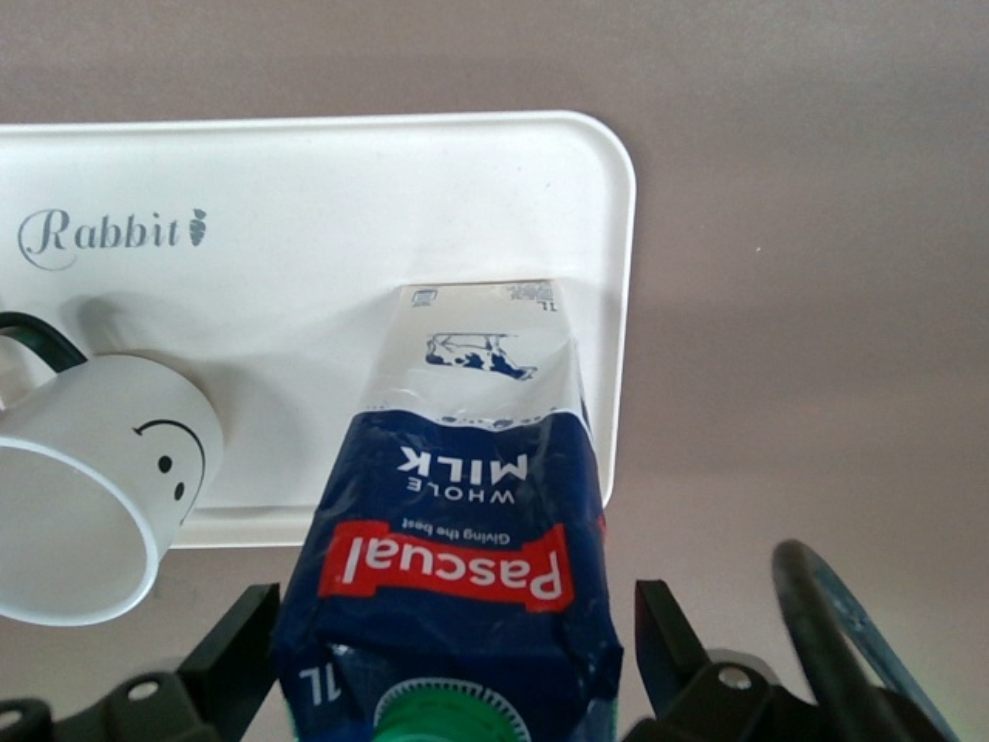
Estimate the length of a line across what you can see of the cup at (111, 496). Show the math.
True size: about 11.6 cm
Edge pixels: (111, 356), (111, 617)
Size in pixels = 617 - 356 = 261 px
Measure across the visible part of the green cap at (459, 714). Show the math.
True size: about 2.3 cm
Edge pixels: (382, 714), (504, 714)
Size in pixels = 504 - 382 = 122 px
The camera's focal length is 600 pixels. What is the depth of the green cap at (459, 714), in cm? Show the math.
Distance = focal length * true size / size in pixels = 600 * 2.3 / 122 = 11.3 cm
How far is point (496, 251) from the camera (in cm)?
27.4
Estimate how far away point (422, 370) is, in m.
0.205
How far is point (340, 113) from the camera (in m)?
0.251
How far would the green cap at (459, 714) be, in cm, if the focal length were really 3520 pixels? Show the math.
Distance = focal length * true size / size in pixels = 3520 * 2.3 / 122 = 66.4 cm
